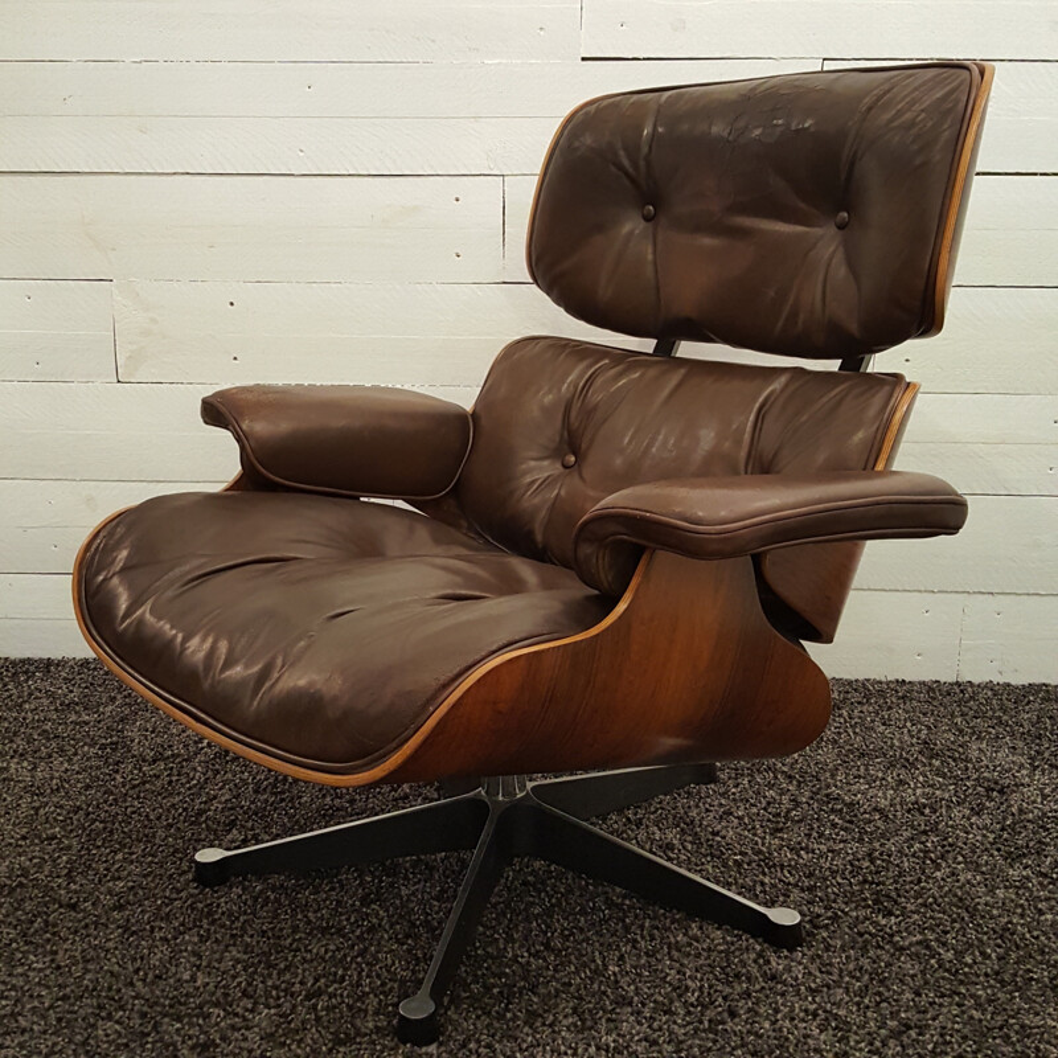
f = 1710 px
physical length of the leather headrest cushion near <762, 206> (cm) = 50.6
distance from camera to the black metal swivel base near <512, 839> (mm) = 1931
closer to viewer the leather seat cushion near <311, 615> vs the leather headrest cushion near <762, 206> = leather seat cushion
